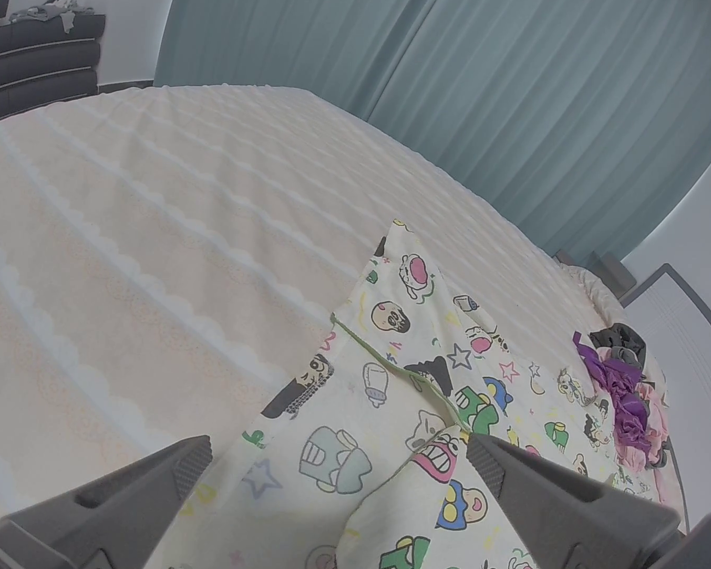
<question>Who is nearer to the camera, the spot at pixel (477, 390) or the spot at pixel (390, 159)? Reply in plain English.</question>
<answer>The spot at pixel (477, 390) is closer to the camera.</answer>
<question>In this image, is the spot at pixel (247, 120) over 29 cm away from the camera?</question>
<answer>Yes</answer>
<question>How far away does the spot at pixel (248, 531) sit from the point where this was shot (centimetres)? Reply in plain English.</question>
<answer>It's 9.8 cm away.</answer>
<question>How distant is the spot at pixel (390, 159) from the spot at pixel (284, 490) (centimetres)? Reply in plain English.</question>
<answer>That's roughly 78.8 cm.</answer>
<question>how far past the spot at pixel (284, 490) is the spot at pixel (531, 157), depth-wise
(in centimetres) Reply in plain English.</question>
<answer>Roughly 108.0 cm.</answer>
